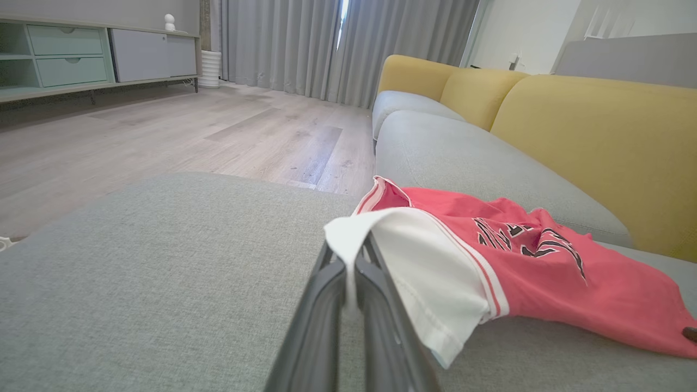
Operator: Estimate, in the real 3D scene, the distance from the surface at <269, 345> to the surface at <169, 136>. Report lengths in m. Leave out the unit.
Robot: 1.65
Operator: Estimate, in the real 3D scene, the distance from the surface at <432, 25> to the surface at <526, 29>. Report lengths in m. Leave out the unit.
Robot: 1.48
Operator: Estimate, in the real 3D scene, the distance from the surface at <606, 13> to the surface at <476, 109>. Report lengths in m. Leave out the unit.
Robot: 0.79
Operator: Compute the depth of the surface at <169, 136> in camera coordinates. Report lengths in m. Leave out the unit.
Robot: 1.45
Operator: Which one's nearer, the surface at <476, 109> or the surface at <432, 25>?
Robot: surface at <476, 109>
